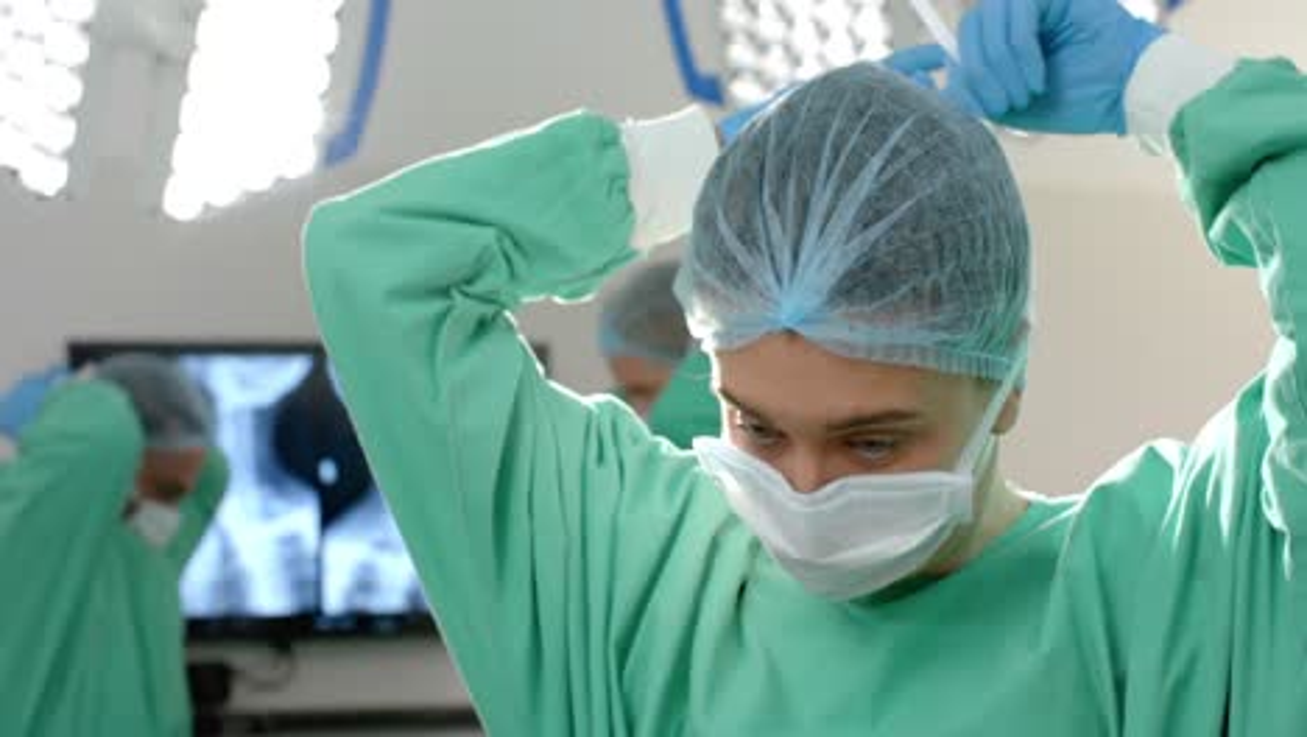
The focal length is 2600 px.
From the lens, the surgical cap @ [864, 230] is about 162.8 cm away.
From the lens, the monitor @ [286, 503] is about 409.2 cm away.
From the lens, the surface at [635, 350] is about 350.0 cm away.
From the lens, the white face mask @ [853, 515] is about 164.1 cm away.
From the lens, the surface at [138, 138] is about 182.2 cm away.
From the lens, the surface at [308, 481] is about 410.5 cm away.
